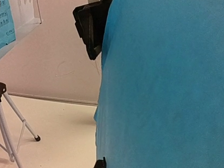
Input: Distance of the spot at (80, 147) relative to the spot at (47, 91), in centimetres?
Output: 37.4 centimetres.
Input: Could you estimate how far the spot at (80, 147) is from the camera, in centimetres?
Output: 65.6 centimetres.
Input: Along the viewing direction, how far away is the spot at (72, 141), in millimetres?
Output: 675 millimetres.
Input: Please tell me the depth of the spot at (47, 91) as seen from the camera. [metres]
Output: 0.893 metres.
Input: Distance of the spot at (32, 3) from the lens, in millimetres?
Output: 459 millimetres.
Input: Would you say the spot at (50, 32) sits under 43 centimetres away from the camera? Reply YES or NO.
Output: NO.
